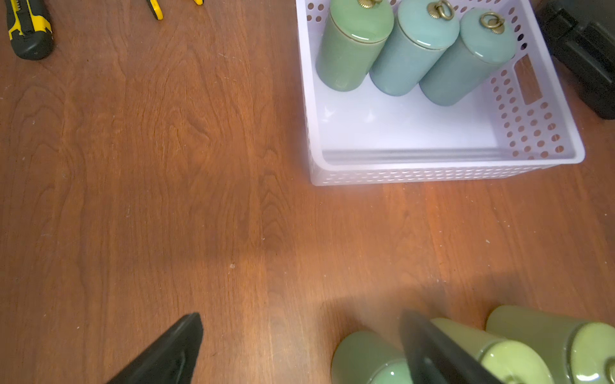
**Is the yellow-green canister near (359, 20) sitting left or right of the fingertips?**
Right

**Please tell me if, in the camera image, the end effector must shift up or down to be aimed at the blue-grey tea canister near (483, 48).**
Up

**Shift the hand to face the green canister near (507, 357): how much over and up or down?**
Right by 7 in and down by 4 in

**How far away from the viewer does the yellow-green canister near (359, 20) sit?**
Roughly 10 in

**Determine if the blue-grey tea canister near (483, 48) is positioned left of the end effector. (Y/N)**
N

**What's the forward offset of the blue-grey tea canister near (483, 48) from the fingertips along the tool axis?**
Roughly 10 in

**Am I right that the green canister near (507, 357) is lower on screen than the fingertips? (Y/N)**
Y

